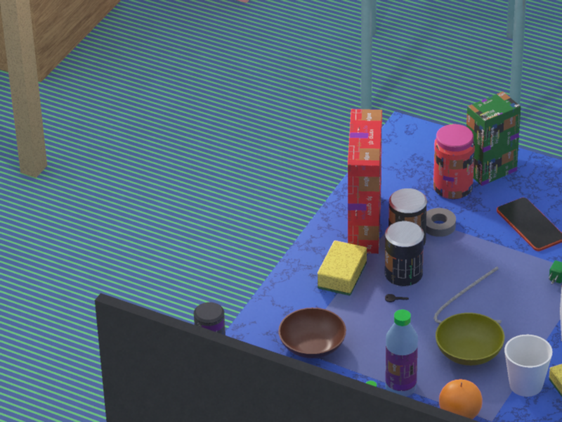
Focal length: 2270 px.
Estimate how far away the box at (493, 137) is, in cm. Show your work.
True span: about 17.9 cm
Endpoints: (493, 96), (493, 180)
Apparent span = 180 - 96 = 84 px
Depth = focal length * true span / apparent span = 2270 * 17.9 / 84 = 483.7 cm
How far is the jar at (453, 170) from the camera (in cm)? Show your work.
True span: about 15.1 cm
Endpoints: (453, 198), (455, 125)
Apparent span = sqrt((455 - 453)^2 + (198 - 125)^2) = 73 px
Depth = focal length * true span / apparent span = 2270 * 15.1 / 73 = 469.5 cm
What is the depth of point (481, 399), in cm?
409.3
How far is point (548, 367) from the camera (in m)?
4.142
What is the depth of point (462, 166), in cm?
453.9
